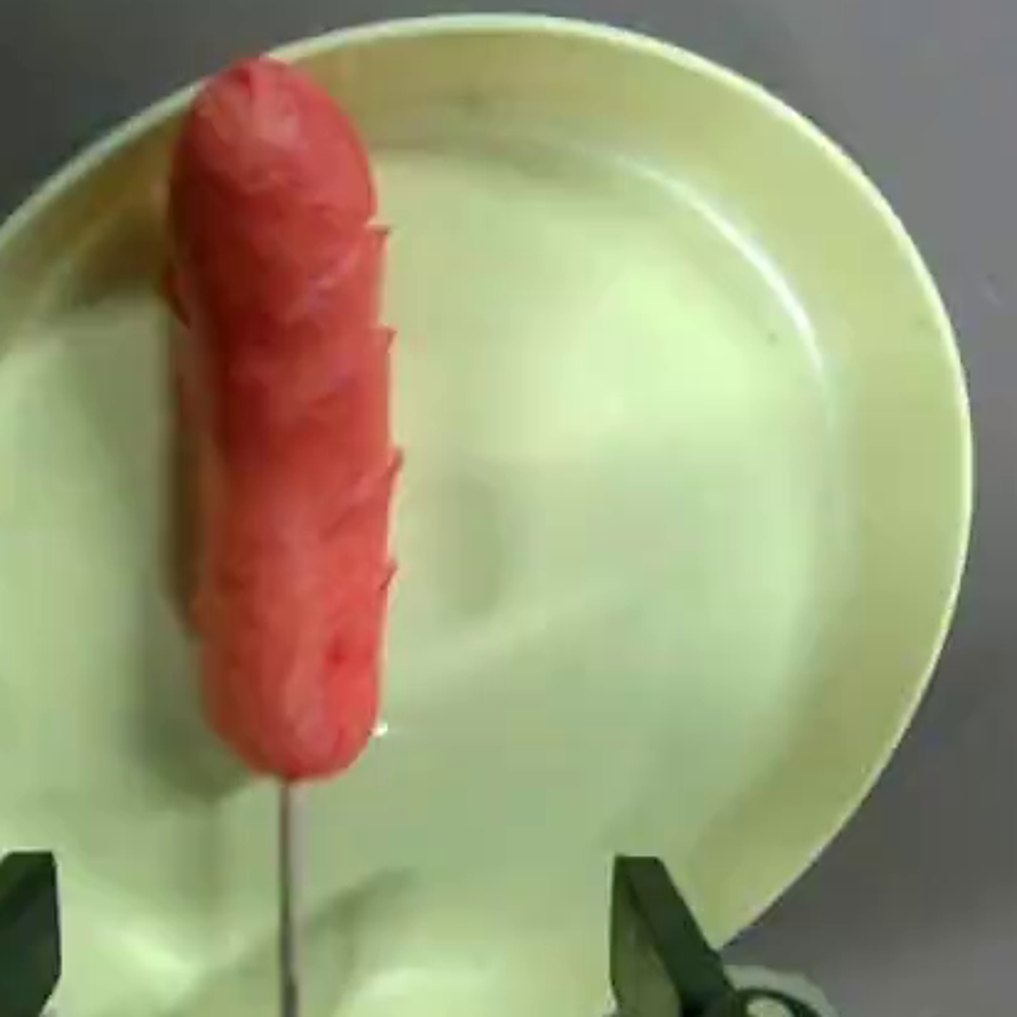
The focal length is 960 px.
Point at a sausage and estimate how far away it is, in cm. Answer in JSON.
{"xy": [282, 428], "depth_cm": 12.8}
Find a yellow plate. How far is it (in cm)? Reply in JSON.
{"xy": [635, 576], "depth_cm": 17.5}
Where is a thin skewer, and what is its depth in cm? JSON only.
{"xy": [292, 944], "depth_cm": 17.9}
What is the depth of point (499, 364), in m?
0.154
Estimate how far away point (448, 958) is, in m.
0.191
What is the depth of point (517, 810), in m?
0.186
